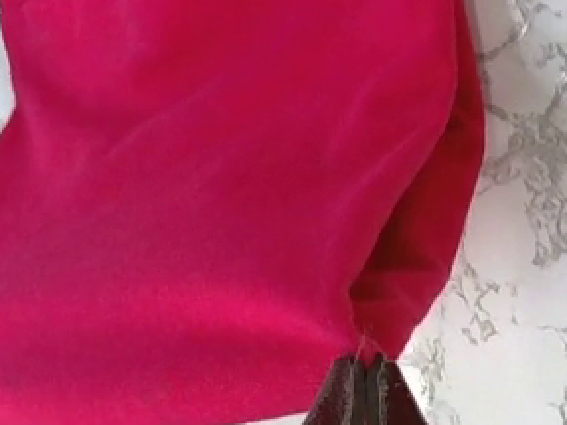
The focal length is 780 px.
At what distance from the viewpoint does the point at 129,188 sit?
0.277 meters

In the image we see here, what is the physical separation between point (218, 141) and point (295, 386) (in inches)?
4.12

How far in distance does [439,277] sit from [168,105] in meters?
0.126

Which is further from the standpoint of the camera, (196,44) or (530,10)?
(196,44)

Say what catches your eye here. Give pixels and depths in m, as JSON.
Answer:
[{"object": "red shirt", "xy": [204, 127], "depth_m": 0.268}]

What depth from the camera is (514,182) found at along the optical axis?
0.742 ft

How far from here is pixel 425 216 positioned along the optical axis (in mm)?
214

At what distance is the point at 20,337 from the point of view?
252 mm

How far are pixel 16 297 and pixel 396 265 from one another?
0.421 feet

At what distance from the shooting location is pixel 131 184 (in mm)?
277

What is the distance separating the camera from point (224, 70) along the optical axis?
0.270m

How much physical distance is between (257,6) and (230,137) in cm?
4.4

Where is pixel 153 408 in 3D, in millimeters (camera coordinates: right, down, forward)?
(-35, 53, 211)

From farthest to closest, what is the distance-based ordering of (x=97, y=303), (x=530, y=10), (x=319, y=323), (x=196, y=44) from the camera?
(x=196, y=44), (x=97, y=303), (x=530, y=10), (x=319, y=323)

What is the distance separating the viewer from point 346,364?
139mm

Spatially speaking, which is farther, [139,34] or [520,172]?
[139,34]

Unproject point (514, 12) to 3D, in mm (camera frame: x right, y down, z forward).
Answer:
(65, -56, 216)

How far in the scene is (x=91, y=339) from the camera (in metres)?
0.232
